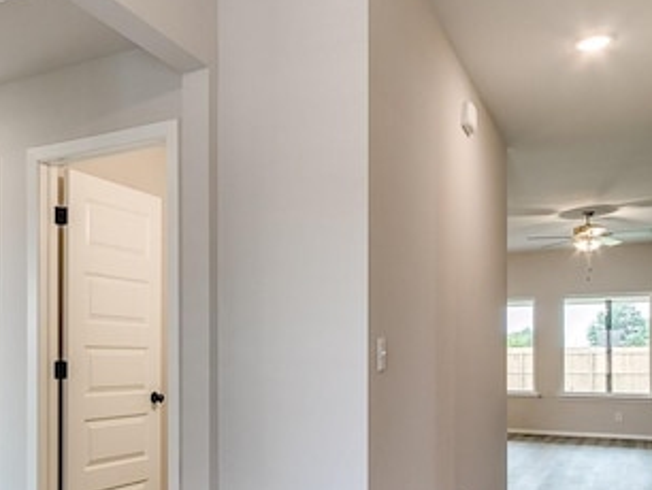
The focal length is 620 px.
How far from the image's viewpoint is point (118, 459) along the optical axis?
3.22m

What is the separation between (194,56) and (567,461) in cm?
607

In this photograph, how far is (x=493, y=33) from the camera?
10.9ft

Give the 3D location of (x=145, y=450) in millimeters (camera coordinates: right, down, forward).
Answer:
(-1029, 1184, 3405)

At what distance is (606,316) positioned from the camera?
8.77 metres

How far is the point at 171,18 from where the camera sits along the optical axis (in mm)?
2395

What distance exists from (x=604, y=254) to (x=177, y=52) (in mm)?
7896

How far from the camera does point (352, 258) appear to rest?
2208 millimetres

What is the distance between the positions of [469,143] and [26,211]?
7.98 feet

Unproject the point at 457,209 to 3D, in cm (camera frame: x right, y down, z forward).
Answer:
(72, -17, 343)

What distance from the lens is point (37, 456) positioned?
2856 millimetres

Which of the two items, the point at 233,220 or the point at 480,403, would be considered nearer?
the point at 233,220

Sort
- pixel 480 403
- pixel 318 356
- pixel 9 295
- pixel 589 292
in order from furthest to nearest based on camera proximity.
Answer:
pixel 589 292
pixel 480 403
pixel 9 295
pixel 318 356

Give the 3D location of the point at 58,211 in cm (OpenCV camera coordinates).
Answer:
(-131, -14, 313)

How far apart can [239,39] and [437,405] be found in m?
1.83

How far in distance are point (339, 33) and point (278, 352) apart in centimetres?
118

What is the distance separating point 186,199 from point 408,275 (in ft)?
3.14

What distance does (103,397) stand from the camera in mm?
3190

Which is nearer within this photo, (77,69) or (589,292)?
(77,69)

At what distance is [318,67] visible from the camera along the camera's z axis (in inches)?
94.1

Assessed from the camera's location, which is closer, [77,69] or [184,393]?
[184,393]

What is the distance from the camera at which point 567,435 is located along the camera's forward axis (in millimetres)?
8589

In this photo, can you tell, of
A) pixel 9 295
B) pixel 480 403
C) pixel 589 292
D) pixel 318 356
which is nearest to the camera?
pixel 318 356
